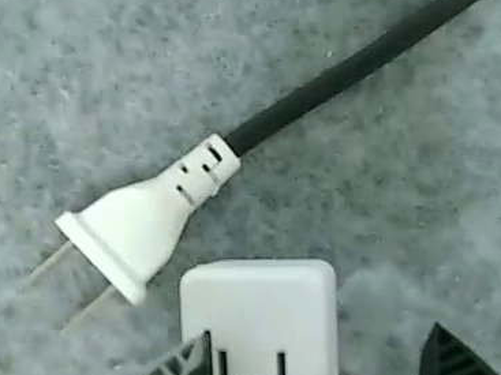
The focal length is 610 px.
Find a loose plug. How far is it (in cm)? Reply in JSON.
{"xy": [135, 221], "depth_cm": 12.4}
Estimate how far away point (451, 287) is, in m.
0.144
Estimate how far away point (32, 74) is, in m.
0.130
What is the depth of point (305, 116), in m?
0.137
